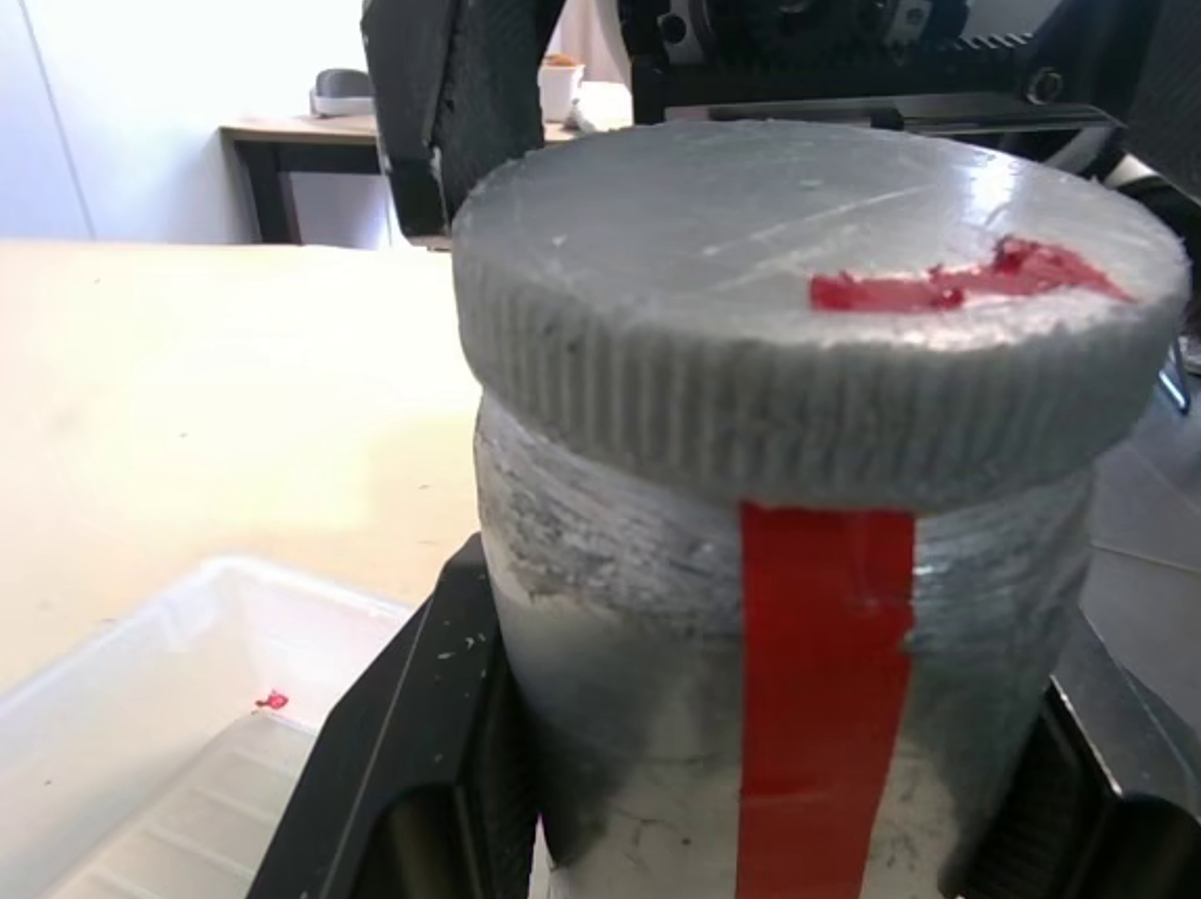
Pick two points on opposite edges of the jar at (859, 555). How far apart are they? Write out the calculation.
True size ≈ 4.4 cm
Opposite edges: (486, 555), (1089, 555)
Size in pixels = 1089 - 486 = 603 px
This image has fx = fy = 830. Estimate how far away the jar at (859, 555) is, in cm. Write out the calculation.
Distance = focal length × true size / size in pixels = 830 × 4.4 / 603 = 6.1 cm
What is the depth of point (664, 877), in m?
0.065
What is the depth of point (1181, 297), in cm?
5.6
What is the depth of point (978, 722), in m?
0.058
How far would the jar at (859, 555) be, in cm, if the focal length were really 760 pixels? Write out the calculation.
Distance = focal length × true size / size in pixels = 760 × 4.4 / 603 = 5.5 cm
